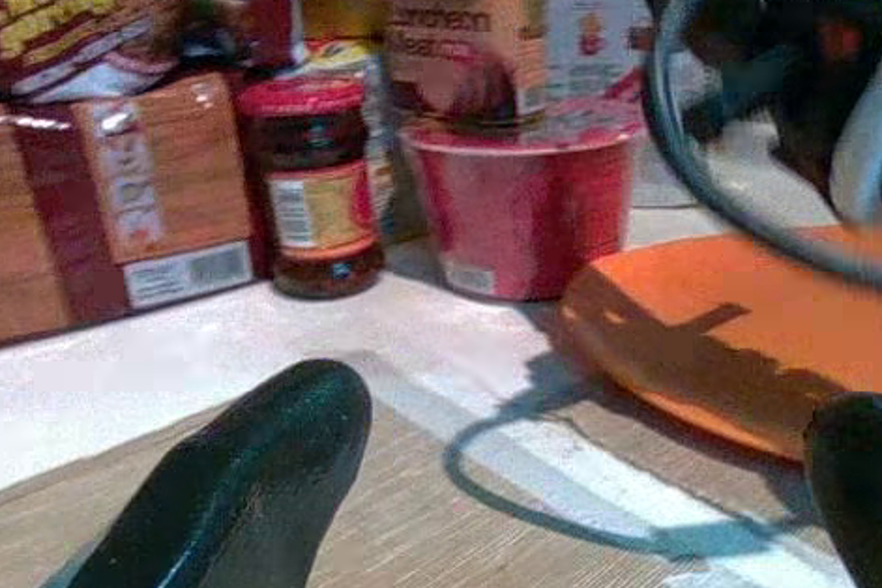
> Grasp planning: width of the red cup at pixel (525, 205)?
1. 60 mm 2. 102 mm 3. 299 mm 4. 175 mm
2. 102 mm
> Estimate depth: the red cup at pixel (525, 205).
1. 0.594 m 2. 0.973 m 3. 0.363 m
3. 0.363 m
